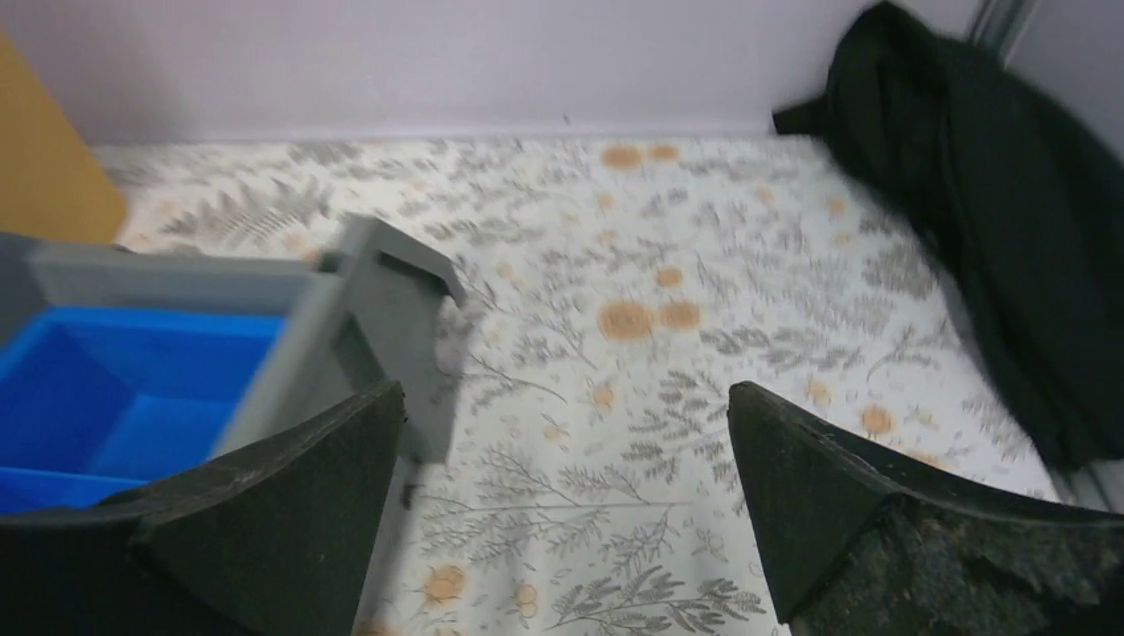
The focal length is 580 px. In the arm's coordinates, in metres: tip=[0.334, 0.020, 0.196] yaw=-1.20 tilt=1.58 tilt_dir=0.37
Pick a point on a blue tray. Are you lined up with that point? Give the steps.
Blue tray: pixel (122, 378)
Spot straight below the gripper: (595, 602)
Offset right in the image: about -0.305 m
Offset up in the image: about 0.132 m
Image right, in the arm's axes = (cos(yaw), sin(yaw)) = (cos(-1.20), sin(-1.20)) = (0.362, -0.932)
Image up, in the arm's axes = (-sin(yaw), cos(yaw)) = (0.932, 0.362)
Move = offset right * image right + offset up * image up = -0.305 * (0.362, -0.932) + 0.132 * (0.932, 0.362) = (0.013, 0.332) m
New position = tip + move = (0.334, 0.020) + (0.013, 0.332) = (0.347, 0.352) m
Distance to move = sqrt(0.013^2 + 0.332^2) = 0.332 m
Lined up (within 0.02 m)? 0.332 >= 0.02, so no
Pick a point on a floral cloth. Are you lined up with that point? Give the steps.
Floral cloth: pixel (684, 265)
Spot straight below the gripper: (595, 602)
Offset right in the image: about 0.076 m
Offset up in the image: about 0.241 m
Image right, in the arm's axes = (cos(yaw), sin(yaw)) = (cos(-1.20), sin(-1.20)) = (0.362, -0.932)
Image up, in the arm's axes = (-sin(yaw), cos(yaw)) = (0.932, 0.362)
Move = offset right * image right + offset up * image up = 0.076 * (0.362, -0.932) + 0.241 * (0.932, 0.362) = (0.252, 0.016) m
New position = tip + move = (0.334, 0.020) + (0.252, 0.016) = (0.586, 0.036) m
Distance to move = sqrt(0.252^2 + 0.016^2) = 0.253 m
Lined up (within 0.02 m)? 0.253 >= 0.02, so no
